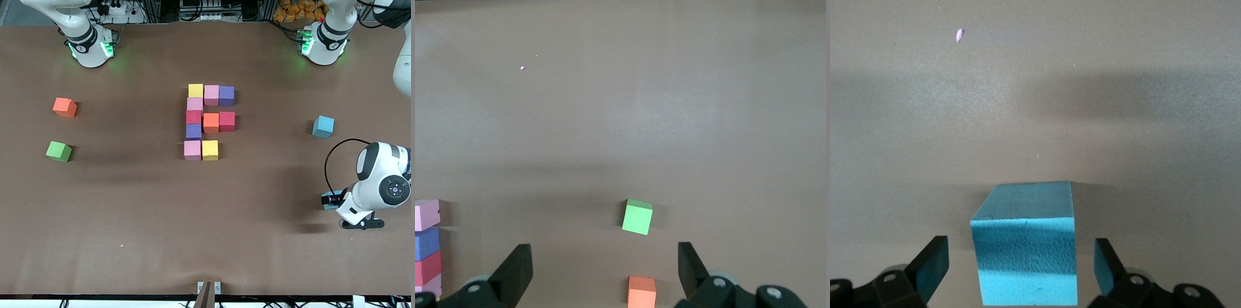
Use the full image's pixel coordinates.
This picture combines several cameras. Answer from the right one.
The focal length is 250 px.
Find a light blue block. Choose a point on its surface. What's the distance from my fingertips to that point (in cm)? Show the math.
Where the fingertips would meet: pixel (1021, 250), depth ≈ 16.4 cm
Light blue block: pixel (1026, 256), depth ≈ 14.4 cm
Forward = object depth − fingertip depth = 14.4 − 16.4 = -2.0 cm
Right of the fingertips ≈ 0.4 cm
Down from the fingertips ≈ -0.5 cm
Total distance = √(forward² + right² + down²) = √((-2.0)² + 0.4² + (-0.5)²) = 2.1 cm
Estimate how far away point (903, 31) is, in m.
0.179
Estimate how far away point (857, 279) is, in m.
0.236
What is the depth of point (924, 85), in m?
0.187
